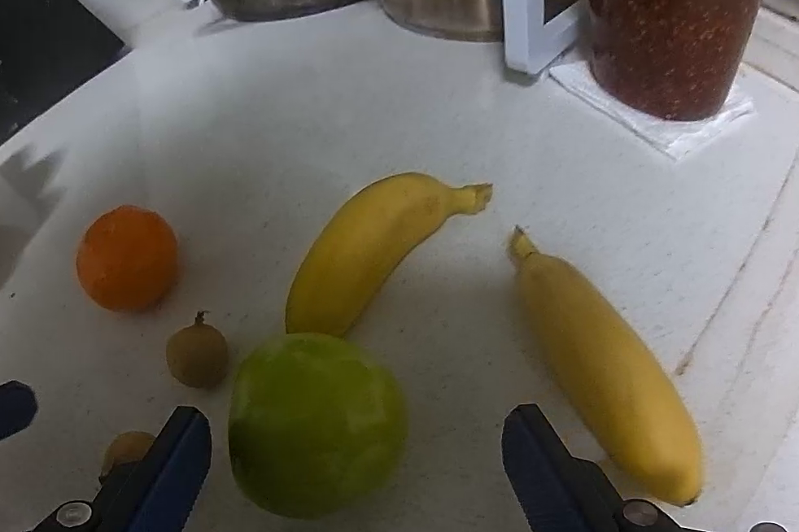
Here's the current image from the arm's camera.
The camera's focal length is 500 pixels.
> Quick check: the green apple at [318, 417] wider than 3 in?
no
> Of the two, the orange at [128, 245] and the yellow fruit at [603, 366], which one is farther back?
the orange
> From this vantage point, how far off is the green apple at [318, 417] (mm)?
115 mm
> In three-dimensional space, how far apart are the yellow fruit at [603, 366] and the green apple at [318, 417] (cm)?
8 cm
